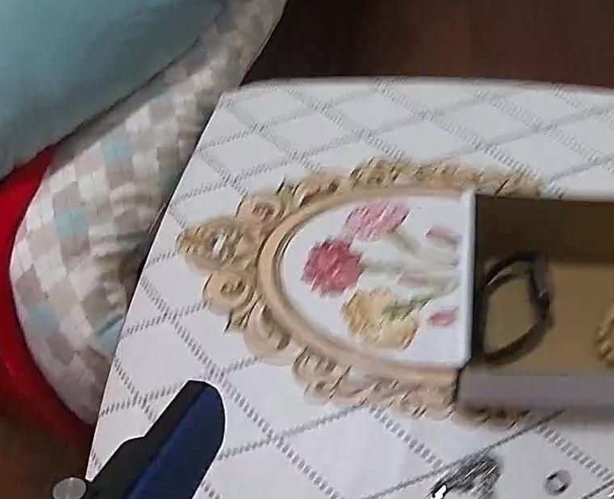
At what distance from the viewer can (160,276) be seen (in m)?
0.40

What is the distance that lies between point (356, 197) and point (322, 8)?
50.26 inches

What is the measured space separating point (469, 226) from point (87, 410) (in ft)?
1.30

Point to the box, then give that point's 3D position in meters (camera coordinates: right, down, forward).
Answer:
[592,387], at (0.151, 0.077, 0.231)

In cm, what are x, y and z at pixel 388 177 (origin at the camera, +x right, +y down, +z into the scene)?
(6.7, -6.0, 40.8)

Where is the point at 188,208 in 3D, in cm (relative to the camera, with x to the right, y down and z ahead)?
(-10.6, -3.5, 43.3)

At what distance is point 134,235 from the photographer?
461 mm

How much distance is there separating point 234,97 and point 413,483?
1.350 ft

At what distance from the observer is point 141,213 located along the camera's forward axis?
0.47 m

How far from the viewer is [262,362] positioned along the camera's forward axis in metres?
0.34

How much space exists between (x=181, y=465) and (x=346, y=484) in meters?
0.21

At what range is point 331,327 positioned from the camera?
341 millimetres

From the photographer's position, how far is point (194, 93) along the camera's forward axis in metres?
0.54

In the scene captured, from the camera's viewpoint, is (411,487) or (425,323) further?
(425,323)

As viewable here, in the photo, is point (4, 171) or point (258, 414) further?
point (4, 171)

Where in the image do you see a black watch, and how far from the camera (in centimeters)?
[515, 310], 31.5 centimeters

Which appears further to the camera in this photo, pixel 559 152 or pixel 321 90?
pixel 321 90

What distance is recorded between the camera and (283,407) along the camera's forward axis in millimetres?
315

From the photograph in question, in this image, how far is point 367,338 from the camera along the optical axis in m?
0.33
